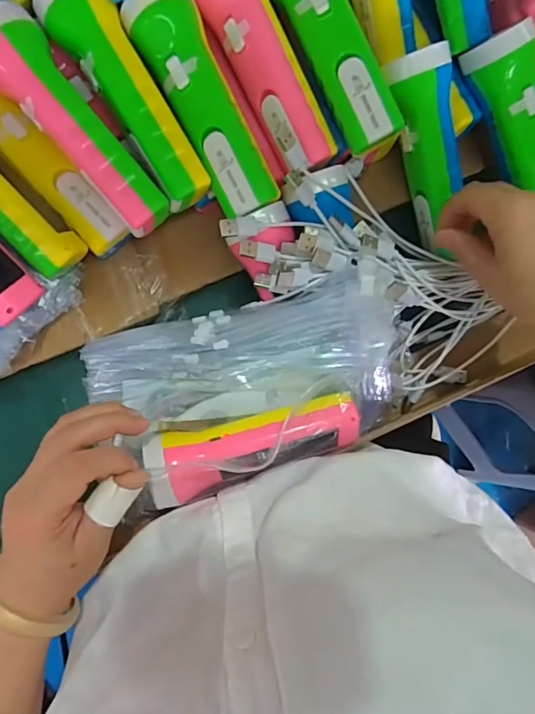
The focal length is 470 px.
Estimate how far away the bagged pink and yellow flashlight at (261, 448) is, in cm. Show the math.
Edges: (149, 481), (358, 410)
Physical size ~ 16.3 cm
Size in pixels = sqrt((358 - 149)**2 + (481 - 410)**2) = 221 px
Depth = focal length * physical size / size in pixels = 470 * 16.3 / 221 = 34.7 cm
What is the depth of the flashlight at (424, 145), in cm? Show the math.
Edges: (392, 61), (432, 250)
Physical size ~ 15.6 cm
Size in pixels = sqrt((432 - 392)**2 + (250 - 61)**2) = 193 px
Depth = focal length * physical size / size in pixels = 470 * 15.6 / 193 = 38.0 cm
